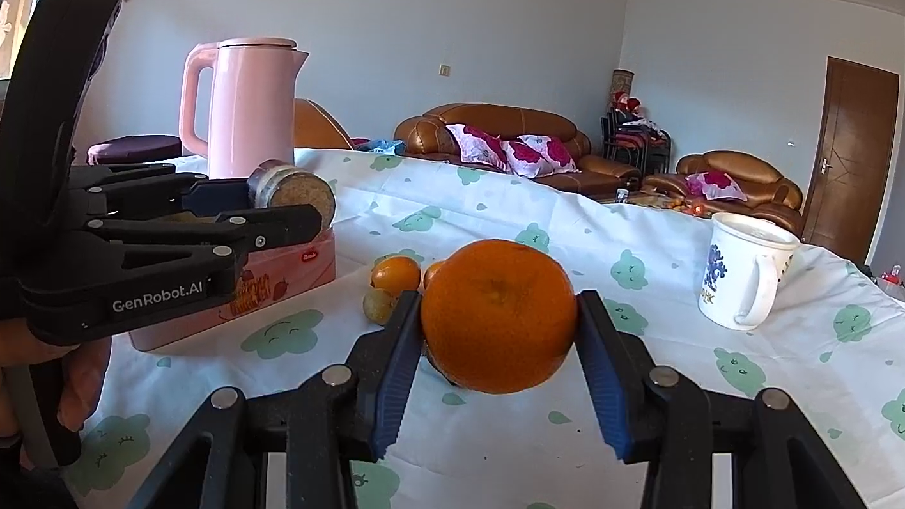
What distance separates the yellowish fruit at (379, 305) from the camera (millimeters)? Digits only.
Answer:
266
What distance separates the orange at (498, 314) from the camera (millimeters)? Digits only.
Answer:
98
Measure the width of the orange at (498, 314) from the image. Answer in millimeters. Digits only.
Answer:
43
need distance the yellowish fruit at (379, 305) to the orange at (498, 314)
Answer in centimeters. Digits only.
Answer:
19.4
